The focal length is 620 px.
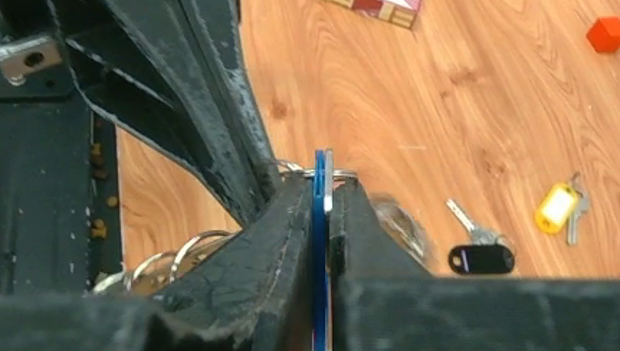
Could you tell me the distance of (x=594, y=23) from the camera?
56.5 cm

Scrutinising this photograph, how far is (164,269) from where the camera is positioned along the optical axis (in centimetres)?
38.1

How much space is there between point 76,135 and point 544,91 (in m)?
0.378

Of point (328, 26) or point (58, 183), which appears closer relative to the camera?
point (58, 183)

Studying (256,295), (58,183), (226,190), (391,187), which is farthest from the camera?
(391,187)

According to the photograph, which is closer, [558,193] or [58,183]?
[58,183]

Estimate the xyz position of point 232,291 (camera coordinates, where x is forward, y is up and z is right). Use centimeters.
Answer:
(8.2, -1.5, -1.0)

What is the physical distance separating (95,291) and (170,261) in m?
0.045

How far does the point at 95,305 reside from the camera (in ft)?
0.118

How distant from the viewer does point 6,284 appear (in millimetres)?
361

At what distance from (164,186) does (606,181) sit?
341 mm

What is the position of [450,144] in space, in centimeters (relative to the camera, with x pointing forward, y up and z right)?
(47.4, 2.4, 11.0)

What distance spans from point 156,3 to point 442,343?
0.134 m

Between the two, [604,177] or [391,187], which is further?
[604,177]

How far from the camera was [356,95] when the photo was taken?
0.481 m

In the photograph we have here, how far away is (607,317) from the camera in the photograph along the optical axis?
0.108 feet

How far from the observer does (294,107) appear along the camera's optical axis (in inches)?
18.25

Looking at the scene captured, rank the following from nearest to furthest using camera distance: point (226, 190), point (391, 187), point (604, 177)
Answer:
point (226, 190) → point (391, 187) → point (604, 177)

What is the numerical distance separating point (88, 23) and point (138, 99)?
0.091 ft

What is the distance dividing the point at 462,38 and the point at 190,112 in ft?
1.413

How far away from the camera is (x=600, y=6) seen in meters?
0.609

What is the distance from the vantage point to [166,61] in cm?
15.2

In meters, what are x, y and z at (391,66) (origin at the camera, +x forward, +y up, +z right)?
(0.504, 0.090, 0.069)
